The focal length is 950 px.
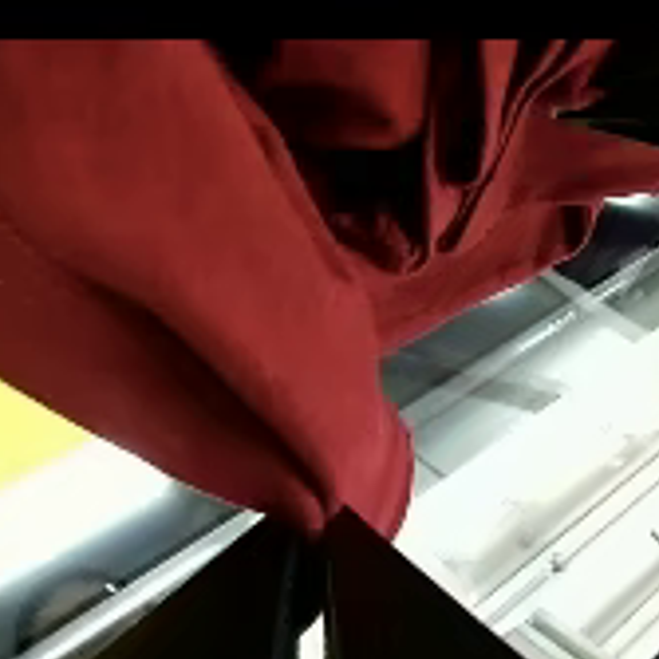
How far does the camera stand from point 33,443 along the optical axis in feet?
0.812

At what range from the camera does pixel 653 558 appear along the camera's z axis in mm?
543

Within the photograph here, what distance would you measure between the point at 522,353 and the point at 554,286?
0.098 ft

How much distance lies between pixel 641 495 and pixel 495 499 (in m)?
0.124

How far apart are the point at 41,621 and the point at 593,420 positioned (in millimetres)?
270

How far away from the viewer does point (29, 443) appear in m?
0.247

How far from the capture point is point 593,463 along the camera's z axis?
455 mm

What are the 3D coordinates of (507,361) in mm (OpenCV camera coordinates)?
(72, 13, 385)

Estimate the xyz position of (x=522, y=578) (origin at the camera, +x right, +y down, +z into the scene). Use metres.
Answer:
(0.092, 0.119, 0.449)

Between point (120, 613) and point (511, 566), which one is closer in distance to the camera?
point (120, 613)

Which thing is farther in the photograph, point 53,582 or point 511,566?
point 511,566

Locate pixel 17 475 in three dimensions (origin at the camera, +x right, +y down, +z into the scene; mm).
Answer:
(-83, 39, 248)

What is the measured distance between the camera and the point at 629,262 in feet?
1.364

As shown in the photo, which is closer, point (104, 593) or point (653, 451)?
point (104, 593)

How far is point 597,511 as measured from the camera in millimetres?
473

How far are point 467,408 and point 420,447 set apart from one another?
27 mm

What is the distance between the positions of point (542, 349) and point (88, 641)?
21.7 centimetres

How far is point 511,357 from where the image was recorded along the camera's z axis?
0.387m

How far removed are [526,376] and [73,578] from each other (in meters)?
0.206

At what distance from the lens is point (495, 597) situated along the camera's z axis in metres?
0.438

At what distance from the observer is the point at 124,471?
0.892 ft
